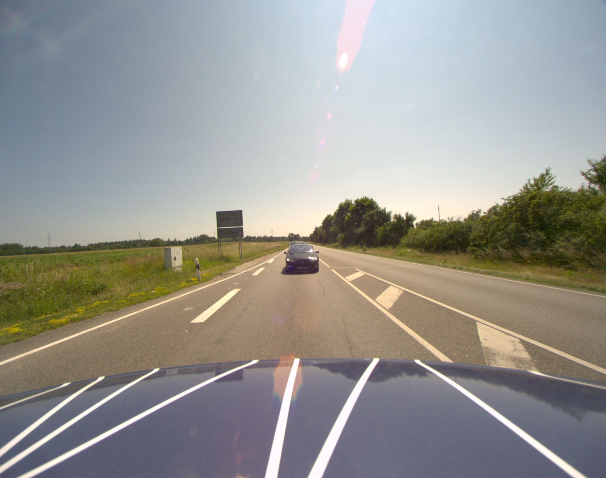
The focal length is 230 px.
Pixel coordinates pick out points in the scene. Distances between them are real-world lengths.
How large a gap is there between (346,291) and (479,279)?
5536 mm

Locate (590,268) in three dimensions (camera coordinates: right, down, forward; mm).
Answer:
(12245, 1273, 10295)

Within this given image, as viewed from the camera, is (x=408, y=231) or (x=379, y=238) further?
(x=379, y=238)

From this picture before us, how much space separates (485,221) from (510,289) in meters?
10.7

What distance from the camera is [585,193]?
1360 centimetres

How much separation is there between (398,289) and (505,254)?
1051 centimetres

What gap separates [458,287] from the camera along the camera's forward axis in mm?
7892

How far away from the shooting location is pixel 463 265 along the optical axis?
541 inches

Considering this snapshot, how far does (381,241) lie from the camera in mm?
34017

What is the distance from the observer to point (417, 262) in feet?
50.5

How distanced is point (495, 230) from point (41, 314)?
65.5 feet

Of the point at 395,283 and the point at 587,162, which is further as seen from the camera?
the point at 587,162

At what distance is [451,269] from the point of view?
39.4 ft

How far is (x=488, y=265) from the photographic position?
39.7 feet

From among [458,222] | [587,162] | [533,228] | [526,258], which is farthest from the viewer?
[458,222]

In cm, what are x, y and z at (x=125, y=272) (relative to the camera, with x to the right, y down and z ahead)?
(-889, 167, 1146)

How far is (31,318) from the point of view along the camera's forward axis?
5.57 meters

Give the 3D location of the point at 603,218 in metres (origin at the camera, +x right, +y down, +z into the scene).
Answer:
(13.22, -0.91, 10.65)

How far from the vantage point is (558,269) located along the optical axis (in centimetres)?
1123

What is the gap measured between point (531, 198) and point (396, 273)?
10233 millimetres

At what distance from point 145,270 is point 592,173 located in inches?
1028

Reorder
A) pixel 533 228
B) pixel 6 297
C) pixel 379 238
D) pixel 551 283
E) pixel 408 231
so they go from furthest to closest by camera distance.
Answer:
pixel 379 238 → pixel 408 231 → pixel 533 228 → pixel 551 283 → pixel 6 297

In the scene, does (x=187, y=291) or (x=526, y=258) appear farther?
(x=526, y=258)
